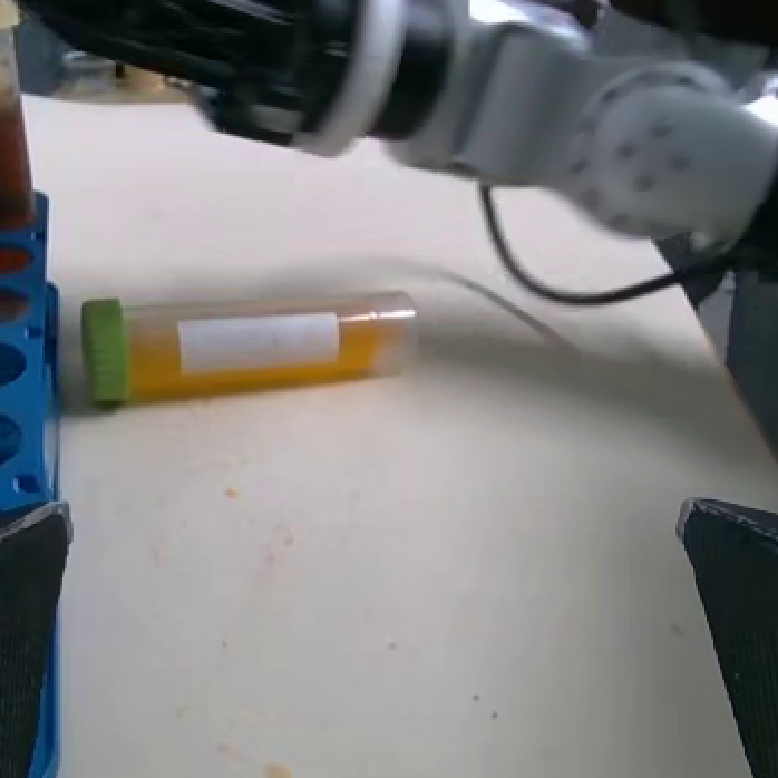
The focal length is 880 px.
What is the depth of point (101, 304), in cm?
29.9
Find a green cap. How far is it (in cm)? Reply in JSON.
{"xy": [103, 319], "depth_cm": 29.4}
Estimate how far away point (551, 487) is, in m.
0.28
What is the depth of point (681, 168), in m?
0.28
